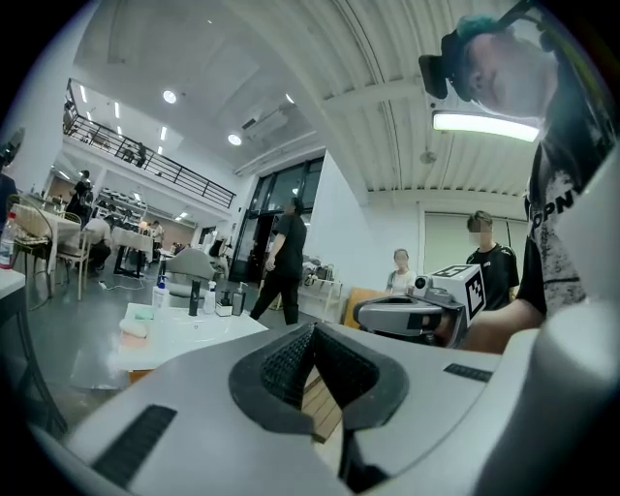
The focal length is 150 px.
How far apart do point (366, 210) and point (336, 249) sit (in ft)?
3.217

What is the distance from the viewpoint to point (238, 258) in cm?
444.8

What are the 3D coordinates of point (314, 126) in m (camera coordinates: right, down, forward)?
(0.020, -1.377, 1.332)

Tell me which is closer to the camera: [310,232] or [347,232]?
[347,232]

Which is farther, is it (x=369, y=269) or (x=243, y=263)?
(x=243, y=263)

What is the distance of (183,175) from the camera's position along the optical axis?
4158 mm

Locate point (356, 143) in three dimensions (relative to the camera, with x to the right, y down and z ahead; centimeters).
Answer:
(60.4, -145.7, 168.8)

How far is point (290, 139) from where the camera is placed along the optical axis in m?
4.406

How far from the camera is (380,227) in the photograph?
8.344 ft

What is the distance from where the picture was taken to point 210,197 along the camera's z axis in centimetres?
514.5

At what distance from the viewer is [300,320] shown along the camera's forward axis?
232.3 centimetres

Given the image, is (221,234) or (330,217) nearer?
(330,217)

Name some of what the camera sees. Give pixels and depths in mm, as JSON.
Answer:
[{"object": "white counter", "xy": [198, 335], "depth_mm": 454}]

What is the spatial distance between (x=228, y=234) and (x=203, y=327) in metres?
5.745

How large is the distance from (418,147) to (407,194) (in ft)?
3.410

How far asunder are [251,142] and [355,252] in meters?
5.577

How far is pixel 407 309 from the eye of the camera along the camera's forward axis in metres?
0.136

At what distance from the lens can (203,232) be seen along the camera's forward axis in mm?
7085
